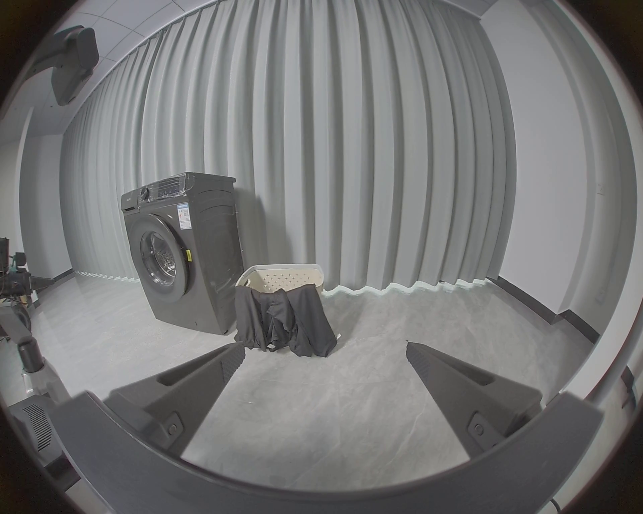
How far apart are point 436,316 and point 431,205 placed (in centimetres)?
77.7

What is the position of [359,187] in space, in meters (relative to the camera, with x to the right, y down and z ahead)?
(0.237, -0.439, 1.049)

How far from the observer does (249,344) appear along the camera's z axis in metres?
0.685

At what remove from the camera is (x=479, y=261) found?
121.2cm

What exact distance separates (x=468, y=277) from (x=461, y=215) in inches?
22.62

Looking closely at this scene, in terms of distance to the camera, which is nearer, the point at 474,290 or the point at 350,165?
the point at 350,165

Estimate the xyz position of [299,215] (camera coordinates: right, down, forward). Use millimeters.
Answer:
(-144, -276, 1123)

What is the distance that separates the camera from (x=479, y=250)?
1.151 m

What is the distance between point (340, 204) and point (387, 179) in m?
0.353

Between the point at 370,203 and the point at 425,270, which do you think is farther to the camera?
the point at 425,270

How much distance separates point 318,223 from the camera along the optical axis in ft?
3.889

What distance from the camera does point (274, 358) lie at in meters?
0.732

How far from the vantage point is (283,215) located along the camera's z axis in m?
1.187

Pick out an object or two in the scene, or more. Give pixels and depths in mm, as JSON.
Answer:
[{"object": "dark garment", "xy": [283, 322], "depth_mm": 644}]

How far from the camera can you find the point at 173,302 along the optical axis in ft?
2.564

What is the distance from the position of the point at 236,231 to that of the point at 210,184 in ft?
1.127

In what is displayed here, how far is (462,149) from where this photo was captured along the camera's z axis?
3.060ft
